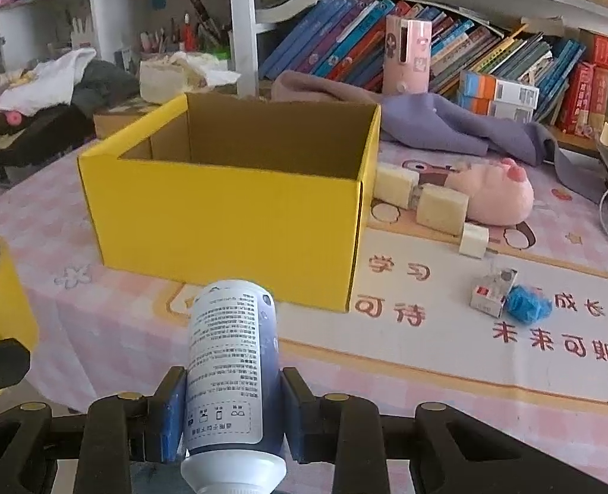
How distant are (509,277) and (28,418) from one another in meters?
0.395

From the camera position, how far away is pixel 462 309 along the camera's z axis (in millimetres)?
373

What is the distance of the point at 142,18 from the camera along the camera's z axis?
103.2 centimetres

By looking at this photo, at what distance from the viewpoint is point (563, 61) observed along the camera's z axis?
0.687 metres

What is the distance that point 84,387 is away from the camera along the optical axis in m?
0.428

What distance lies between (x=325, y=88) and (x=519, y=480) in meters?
0.720

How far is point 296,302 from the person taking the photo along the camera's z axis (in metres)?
0.369

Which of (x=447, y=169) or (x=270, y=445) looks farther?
(x=447, y=169)

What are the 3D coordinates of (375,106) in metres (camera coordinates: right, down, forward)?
(0.081, -0.153, 0.467)

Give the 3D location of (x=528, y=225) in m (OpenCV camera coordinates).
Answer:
(0.283, -0.030, 0.506)

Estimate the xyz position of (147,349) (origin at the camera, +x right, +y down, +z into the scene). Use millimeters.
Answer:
(-126, 84, 340)

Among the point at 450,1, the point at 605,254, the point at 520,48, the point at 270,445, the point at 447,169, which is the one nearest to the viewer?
the point at 270,445

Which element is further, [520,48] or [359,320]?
[520,48]

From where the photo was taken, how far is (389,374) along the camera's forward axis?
12.22 inches

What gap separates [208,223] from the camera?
343 millimetres

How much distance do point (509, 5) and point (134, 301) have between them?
0.915 meters

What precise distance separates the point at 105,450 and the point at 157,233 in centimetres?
31.2

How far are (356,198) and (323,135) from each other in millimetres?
214

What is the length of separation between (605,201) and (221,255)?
610 millimetres

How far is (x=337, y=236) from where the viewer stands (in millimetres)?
324

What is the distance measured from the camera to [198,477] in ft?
0.326

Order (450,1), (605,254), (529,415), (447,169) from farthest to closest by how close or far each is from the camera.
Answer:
(450,1) → (447,169) → (605,254) → (529,415)

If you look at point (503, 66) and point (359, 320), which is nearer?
point (359, 320)
